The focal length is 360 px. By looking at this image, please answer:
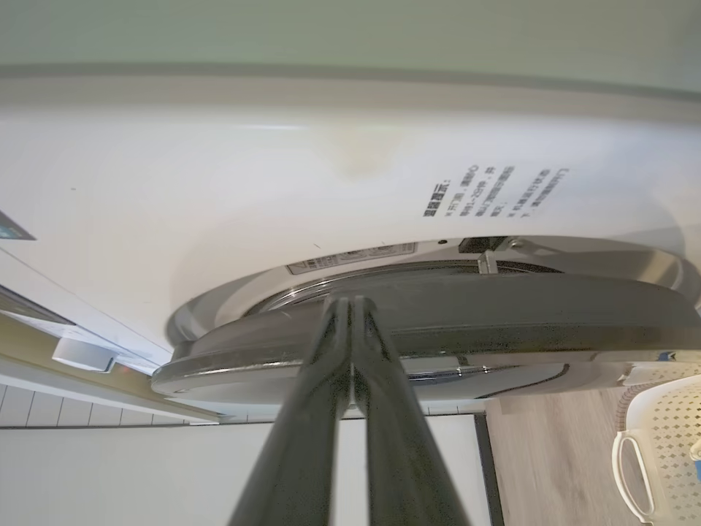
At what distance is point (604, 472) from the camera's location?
712 millimetres

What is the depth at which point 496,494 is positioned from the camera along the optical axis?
45.44 inches

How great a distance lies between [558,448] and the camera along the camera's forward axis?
87.3 cm

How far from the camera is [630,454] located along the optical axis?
457mm

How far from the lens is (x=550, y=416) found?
920mm

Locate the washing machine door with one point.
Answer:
[510, 321]

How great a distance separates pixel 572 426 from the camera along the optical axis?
0.829 m

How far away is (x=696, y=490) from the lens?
42.3cm

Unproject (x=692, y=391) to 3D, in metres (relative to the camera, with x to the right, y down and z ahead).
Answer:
(0.434, 0.163, 0.432)

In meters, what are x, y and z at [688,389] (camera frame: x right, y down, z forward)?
(0.429, 0.160, 0.433)

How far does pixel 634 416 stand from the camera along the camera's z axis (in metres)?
0.465
